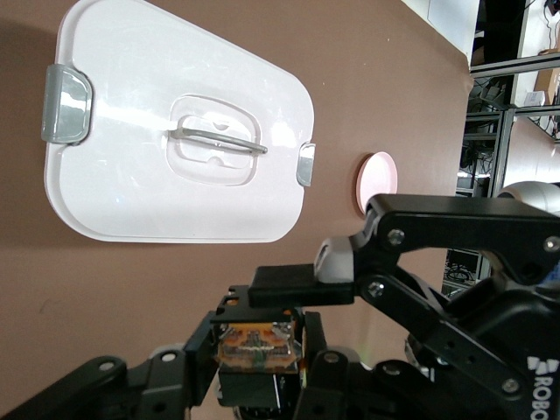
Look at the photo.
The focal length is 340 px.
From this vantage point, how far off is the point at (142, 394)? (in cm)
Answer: 9.6 cm
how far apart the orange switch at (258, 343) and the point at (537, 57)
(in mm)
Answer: 1343 mm
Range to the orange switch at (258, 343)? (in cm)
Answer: 12.5 cm
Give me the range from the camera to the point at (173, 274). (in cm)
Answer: 54.1 cm
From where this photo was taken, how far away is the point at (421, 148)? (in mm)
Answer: 1058 mm
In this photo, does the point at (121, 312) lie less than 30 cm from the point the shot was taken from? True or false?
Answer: false
